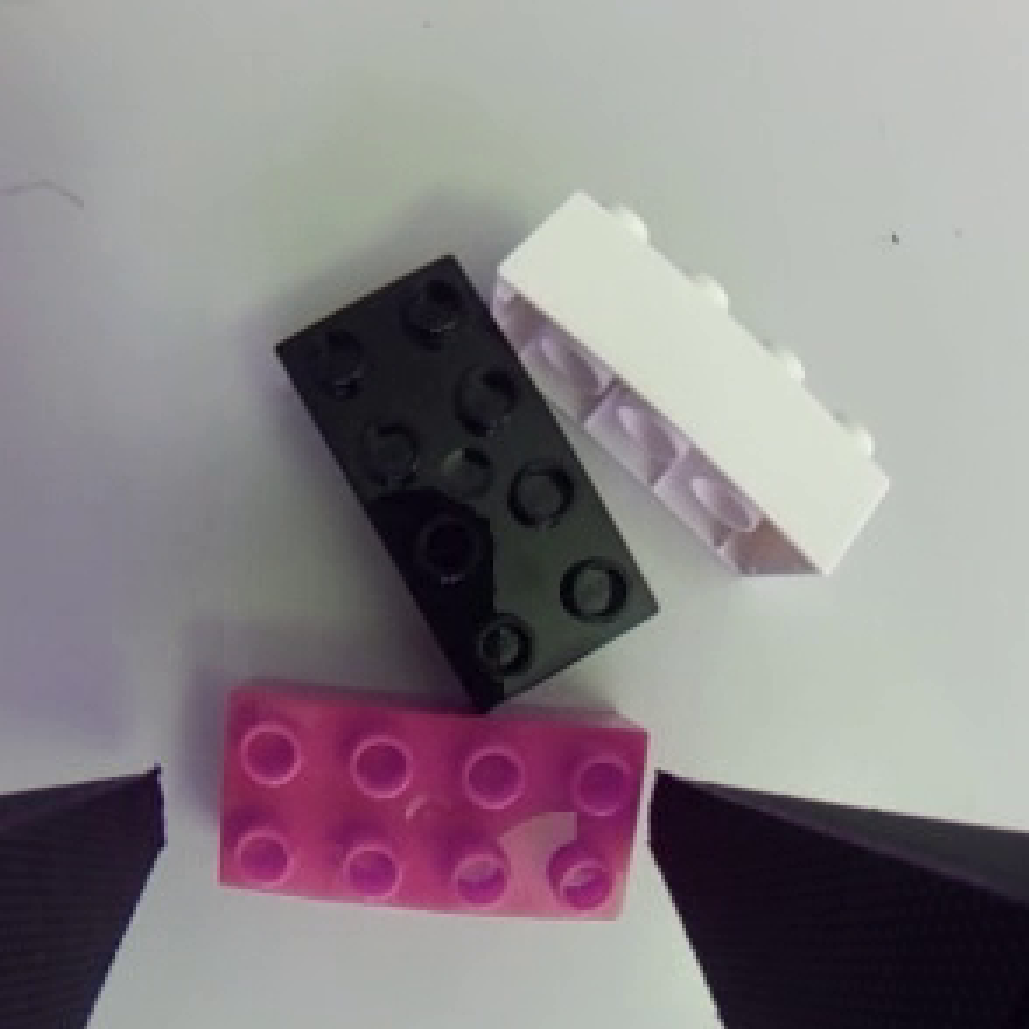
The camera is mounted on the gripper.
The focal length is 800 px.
Query: How long is the magenta two-by-four plastic brick seen at x=397, y=806, as best you can tell? Reply in plain English.
Result: Looks like 6.1 centimetres.
